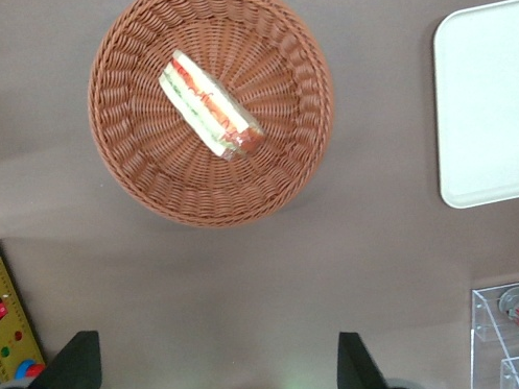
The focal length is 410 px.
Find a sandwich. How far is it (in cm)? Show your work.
Pixel: (211, 104)
Edges: (190, 125), (224, 90)
Apparent span = sqrt((224 - 190)^2 + (125 - 90)^2) = 49 px
True span: about 5.4 cm
Distance from the camera = focal length * true span / apparent span = 410 * 5.4 / 49 = 45.2 cm
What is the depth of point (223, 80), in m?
0.506
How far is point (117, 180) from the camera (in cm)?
51.1
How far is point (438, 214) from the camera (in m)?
0.598
